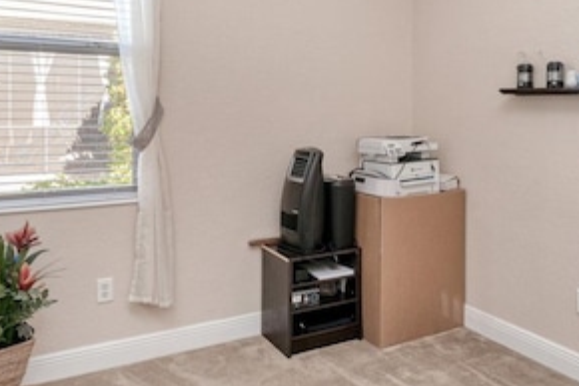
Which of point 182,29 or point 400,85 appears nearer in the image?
point 182,29

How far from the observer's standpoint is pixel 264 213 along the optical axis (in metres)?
3.70

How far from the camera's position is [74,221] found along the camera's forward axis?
10.8 ft

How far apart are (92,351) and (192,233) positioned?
2.41 feet

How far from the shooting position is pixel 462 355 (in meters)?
3.23

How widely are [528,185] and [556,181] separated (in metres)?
0.20

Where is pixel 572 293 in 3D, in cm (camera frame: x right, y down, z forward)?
(137, 49, 285)

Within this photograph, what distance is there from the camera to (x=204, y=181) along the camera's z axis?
139 inches

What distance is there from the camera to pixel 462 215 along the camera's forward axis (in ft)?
11.7

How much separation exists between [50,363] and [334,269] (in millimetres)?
1442

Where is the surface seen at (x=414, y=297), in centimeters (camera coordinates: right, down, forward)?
(71, 58, 346)

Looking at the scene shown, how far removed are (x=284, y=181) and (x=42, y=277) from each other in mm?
1283

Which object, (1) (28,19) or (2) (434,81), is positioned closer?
(1) (28,19)

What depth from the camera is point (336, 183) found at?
3.49 metres

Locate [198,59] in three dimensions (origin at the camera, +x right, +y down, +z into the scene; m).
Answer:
(-0.45, -0.71, 3.44)

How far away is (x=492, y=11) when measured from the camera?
3.28 meters

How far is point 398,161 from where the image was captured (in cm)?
340

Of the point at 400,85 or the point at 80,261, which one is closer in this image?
the point at 80,261

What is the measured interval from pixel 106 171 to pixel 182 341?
0.98m

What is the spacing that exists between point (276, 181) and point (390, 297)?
3.08 ft

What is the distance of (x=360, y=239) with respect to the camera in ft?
11.6
